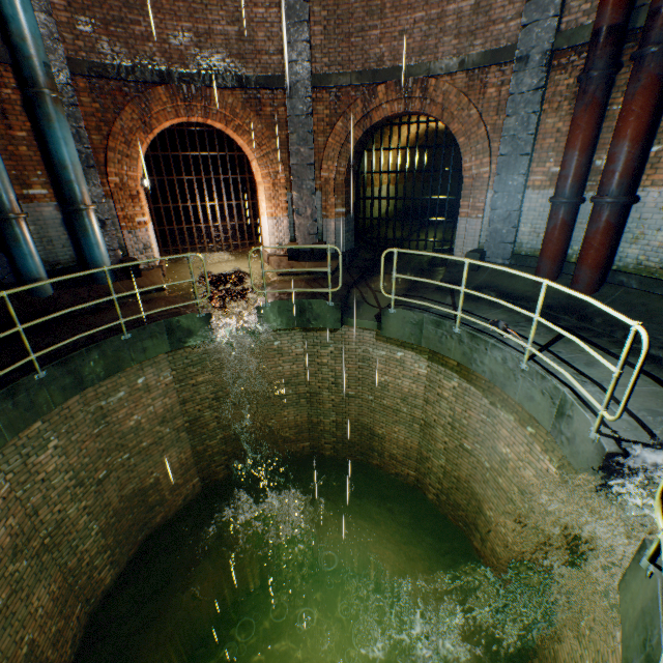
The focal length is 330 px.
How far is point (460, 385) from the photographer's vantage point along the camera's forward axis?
668 cm

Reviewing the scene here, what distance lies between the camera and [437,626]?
9.62 m

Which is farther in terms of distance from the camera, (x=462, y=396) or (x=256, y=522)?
(x=256, y=522)

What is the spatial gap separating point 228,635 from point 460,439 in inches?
401

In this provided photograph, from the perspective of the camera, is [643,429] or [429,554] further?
[429,554]

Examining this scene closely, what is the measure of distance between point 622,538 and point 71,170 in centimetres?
1096

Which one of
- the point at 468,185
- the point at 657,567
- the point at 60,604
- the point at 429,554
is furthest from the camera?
the point at 429,554

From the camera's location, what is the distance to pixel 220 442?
8.76m

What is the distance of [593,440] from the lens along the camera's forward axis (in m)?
3.59

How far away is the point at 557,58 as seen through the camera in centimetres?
657

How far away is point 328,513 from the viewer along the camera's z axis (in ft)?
35.8

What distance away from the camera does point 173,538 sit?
8477mm

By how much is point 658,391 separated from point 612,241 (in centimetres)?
340

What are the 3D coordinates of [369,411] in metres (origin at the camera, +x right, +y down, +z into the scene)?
(1.01, 2.13, 8.81)

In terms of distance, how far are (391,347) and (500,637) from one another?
618 cm

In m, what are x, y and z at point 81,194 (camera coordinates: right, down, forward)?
(-5.57, -3.06, 7.38)

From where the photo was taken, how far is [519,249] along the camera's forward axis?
8.10 m

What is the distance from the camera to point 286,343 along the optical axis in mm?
8328

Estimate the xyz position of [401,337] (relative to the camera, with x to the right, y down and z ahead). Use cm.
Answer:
(150, 12, 710)

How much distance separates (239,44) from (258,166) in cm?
274

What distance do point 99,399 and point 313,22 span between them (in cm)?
993

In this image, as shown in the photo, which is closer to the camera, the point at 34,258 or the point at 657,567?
the point at 657,567

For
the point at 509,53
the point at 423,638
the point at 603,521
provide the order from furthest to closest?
1. the point at 423,638
2. the point at 509,53
3. the point at 603,521
